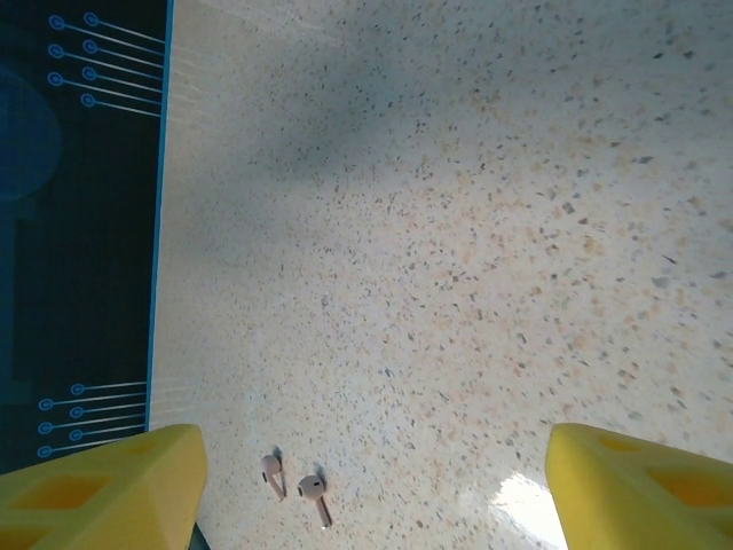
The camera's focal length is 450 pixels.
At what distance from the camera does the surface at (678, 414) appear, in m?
About 0.133 m
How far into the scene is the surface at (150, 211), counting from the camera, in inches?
About 27.8 in
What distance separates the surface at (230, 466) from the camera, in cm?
About 41.1 cm
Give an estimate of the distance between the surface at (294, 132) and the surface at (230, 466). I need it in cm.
About 30.1 cm
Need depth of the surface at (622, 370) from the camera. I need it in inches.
About 5.7 in
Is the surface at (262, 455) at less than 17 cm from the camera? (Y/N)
N
